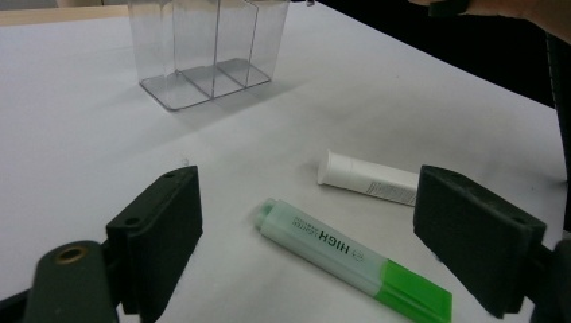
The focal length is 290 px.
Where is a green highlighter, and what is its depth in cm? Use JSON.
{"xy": [375, 275], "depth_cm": 16.2}
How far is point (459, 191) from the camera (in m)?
0.07
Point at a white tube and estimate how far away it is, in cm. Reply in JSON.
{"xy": [379, 181], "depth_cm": 21.2}
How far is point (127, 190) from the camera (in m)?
0.18
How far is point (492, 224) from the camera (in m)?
0.07
